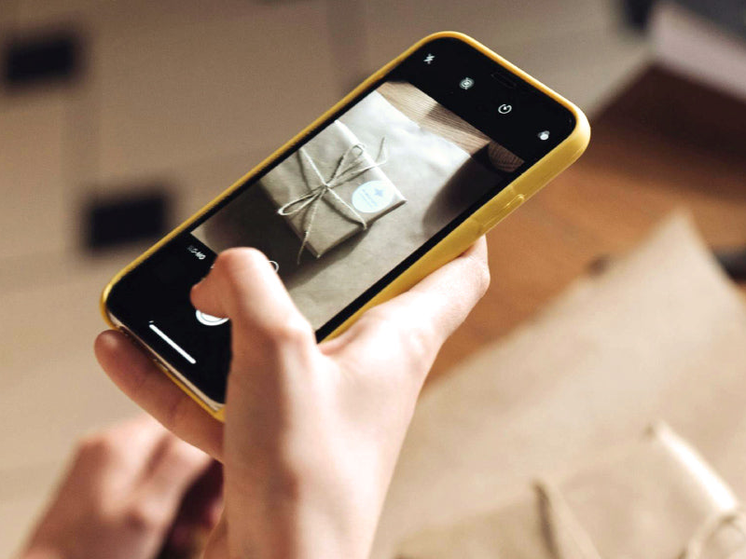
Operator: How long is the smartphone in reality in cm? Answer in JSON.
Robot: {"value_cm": 15.1}
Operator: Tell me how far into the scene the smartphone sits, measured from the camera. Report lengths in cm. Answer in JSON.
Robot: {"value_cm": 41.0}
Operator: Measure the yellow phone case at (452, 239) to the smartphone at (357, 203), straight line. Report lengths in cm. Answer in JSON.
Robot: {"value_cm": 3.4}
